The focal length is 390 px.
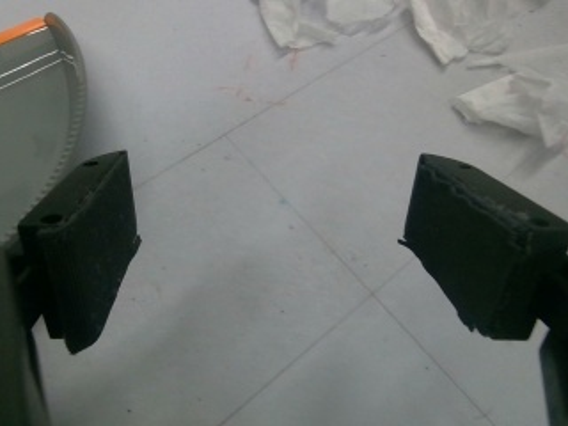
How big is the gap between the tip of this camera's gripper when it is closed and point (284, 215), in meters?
0.05

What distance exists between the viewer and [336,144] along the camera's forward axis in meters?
0.18

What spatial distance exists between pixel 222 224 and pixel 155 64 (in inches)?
3.87

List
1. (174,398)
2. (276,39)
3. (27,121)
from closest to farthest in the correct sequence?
1. (174,398)
2. (27,121)
3. (276,39)

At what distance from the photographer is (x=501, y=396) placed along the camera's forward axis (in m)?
0.14

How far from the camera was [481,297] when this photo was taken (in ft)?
0.28

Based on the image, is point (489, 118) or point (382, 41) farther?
point (382, 41)

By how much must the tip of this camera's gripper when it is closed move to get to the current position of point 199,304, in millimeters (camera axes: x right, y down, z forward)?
(-26, 38, 33)

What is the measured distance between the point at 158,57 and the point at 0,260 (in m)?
0.16

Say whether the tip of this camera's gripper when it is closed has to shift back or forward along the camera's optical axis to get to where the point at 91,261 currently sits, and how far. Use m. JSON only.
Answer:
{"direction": "back", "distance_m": 0.030}

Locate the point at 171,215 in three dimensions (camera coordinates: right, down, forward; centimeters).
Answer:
(-4.7, 0.1, 15.5)

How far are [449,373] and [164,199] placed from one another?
0.12m

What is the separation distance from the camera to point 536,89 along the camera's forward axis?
0.19 metres

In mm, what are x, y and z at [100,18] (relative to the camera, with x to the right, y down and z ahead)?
(-103, -109, 206)

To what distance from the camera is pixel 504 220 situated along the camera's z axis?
7.7 centimetres

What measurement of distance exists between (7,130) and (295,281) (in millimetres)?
147

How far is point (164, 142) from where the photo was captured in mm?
171

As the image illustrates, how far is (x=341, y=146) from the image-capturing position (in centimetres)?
17.7

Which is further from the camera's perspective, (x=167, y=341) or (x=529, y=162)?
(x=529, y=162)

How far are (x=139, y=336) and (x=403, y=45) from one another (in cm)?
19.2

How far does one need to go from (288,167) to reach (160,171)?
0.06 meters

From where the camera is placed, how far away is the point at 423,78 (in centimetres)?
20.0

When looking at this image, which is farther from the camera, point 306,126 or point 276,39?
point 276,39

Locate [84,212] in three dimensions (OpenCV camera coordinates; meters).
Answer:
(-0.040, 0.000, 0.074)

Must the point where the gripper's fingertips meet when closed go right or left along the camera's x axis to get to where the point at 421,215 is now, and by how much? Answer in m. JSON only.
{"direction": "right", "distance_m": 0.040}

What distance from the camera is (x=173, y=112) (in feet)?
0.59

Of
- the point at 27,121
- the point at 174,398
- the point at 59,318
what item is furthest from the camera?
the point at 27,121
